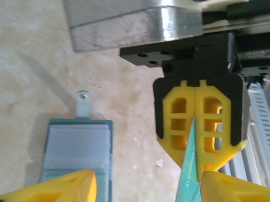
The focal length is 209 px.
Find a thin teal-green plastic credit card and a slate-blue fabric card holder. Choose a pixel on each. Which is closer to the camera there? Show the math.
Thin teal-green plastic credit card: pixel (189, 193), depth ~ 11.4 cm
Slate-blue fabric card holder: pixel (77, 152), depth ~ 32.0 cm
Comparison: 11.4 < 32.0
Answer: thin teal-green plastic credit card
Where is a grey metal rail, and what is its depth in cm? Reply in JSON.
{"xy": [261, 130], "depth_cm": 41.3}
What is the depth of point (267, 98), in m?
0.460
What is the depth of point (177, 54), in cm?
12.4
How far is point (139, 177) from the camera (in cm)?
32.6
